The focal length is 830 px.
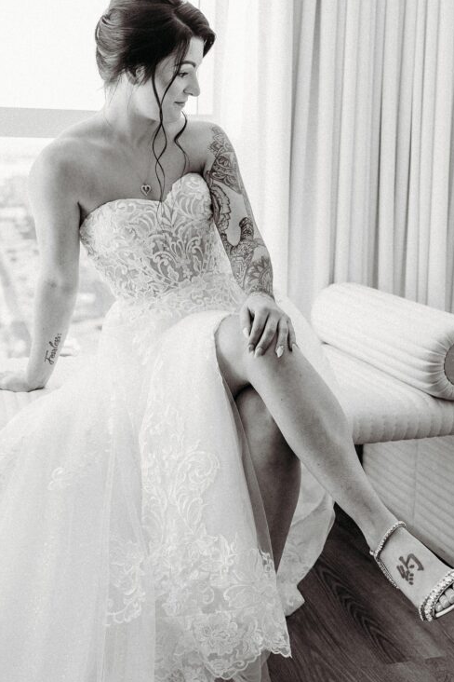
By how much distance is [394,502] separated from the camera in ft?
8.31

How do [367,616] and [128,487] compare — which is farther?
[367,616]

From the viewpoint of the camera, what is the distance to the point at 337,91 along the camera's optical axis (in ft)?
8.60

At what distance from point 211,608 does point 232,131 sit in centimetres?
163

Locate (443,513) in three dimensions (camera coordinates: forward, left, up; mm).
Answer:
(2308, -596, -474)

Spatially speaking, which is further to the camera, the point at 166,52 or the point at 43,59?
the point at 43,59

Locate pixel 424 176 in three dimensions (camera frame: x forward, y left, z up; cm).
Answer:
(269, -64, 54)

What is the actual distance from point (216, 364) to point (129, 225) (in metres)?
0.42

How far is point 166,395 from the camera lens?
1616mm

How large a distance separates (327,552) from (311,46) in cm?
153

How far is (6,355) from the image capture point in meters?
2.69

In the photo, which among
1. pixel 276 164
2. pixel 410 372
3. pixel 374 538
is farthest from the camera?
pixel 276 164

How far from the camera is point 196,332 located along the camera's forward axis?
1.69m

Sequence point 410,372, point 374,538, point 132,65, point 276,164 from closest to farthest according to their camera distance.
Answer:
1. point 374,538
2. point 132,65
3. point 410,372
4. point 276,164

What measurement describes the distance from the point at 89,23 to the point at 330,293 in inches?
44.1

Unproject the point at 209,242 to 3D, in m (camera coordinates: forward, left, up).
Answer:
(1.94, 0.04, 0.23)

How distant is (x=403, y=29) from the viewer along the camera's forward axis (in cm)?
267

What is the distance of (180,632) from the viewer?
1541mm

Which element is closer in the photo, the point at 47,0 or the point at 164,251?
the point at 164,251

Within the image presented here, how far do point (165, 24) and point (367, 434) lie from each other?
1.09 metres

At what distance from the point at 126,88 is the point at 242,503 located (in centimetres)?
98

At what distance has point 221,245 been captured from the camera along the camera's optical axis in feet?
6.65

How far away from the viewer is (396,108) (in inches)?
105
